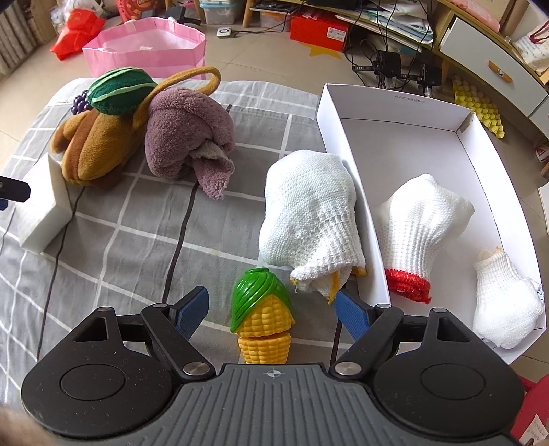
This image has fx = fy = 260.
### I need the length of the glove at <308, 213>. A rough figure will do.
10 cm

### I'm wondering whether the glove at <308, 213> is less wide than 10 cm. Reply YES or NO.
YES

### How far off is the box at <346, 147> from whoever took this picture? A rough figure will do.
19 cm

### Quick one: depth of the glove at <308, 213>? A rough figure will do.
16 cm

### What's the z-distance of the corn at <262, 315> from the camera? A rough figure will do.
15 cm

